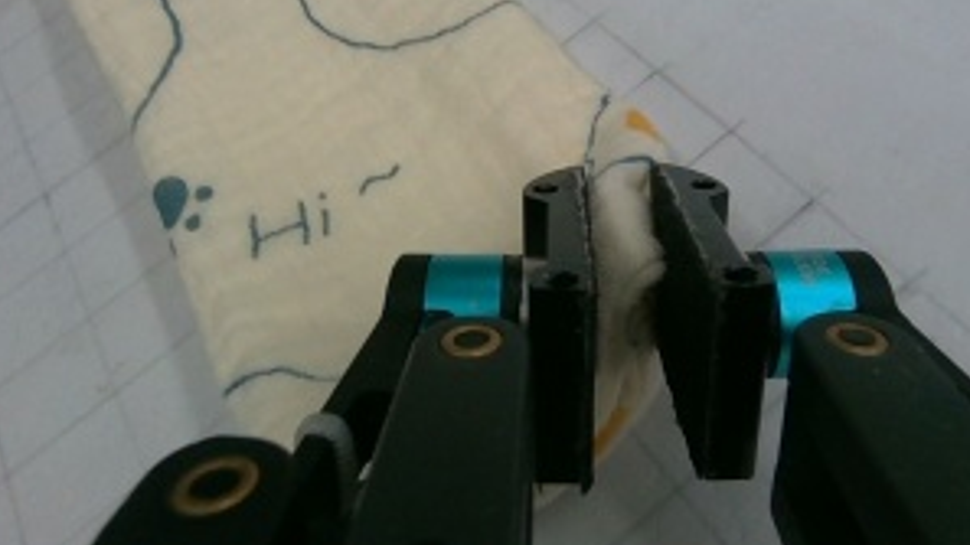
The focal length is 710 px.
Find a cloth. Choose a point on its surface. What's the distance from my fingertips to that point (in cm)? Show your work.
Where the fingertips would meet: pixel (600, 243), depth ≈ 11.2 cm
Cloth: pixel (354, 96), depth ≈ 12.5 cm
Forward = object depth − fingertip depth = 12.5 − 11.2 = 1.3 cm
Right of the fingertips ≈ -4.2 cm
Down from the fingertips ≈ -2.5 cm
Distance = √(forward² + right² + down²) = √(1.3² + (-4.2)² + (-2.5)²) = 5.1 cm
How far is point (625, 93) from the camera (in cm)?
13.6
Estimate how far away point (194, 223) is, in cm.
12.0
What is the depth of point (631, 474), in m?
0.105
